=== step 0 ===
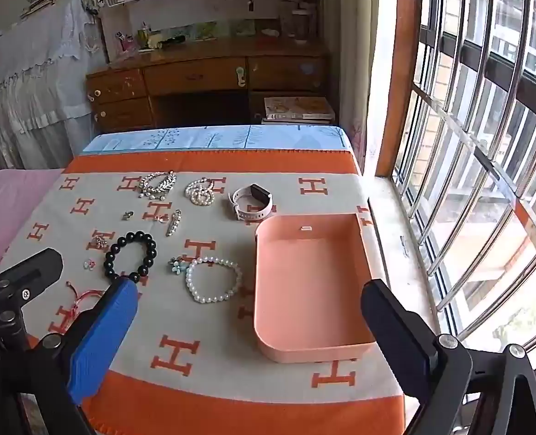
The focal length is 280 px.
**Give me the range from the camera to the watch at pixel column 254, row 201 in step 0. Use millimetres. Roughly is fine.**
458 mm.

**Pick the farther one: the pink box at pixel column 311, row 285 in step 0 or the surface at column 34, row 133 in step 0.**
The surface at column 34, row 133 in step 0.

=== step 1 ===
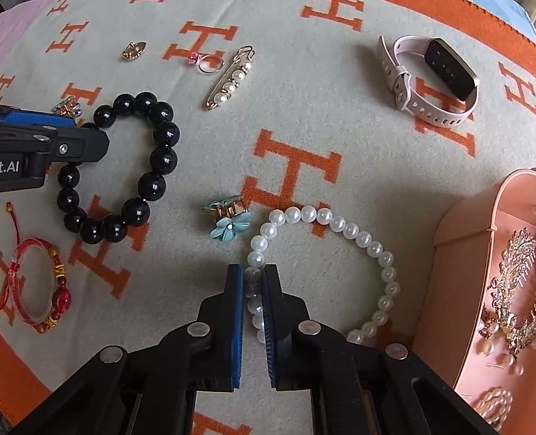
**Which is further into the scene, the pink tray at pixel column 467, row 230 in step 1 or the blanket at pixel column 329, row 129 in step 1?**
The blanket.

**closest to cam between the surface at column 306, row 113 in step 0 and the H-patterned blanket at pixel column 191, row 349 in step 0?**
The H-patterned blanket at pixel column 191, row 349 in step 0.

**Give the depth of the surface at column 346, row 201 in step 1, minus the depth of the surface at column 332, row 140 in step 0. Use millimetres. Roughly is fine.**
-459 mm.

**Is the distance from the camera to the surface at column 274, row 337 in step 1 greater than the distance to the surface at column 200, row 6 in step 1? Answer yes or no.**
No.

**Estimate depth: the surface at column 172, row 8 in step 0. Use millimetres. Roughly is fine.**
1285 mm.

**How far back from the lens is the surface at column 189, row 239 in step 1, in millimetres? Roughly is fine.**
138 mm.

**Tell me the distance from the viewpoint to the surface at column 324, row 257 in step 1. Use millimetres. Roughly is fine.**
133 mm.

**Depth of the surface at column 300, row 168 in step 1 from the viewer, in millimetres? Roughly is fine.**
143 mm.

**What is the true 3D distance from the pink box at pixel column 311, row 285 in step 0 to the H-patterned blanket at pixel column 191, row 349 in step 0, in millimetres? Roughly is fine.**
162 mm.

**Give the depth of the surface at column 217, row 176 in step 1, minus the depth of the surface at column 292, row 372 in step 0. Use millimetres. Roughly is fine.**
-121 mm.

